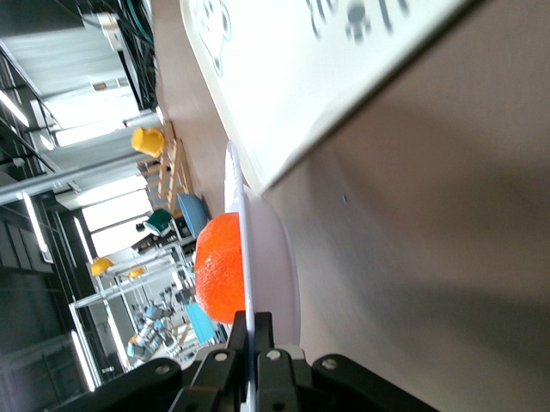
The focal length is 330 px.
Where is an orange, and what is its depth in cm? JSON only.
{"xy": [218, 263], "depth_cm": 19.7}
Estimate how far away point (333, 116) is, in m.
0.221
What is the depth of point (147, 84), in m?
1.015
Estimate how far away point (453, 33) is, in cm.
13.5
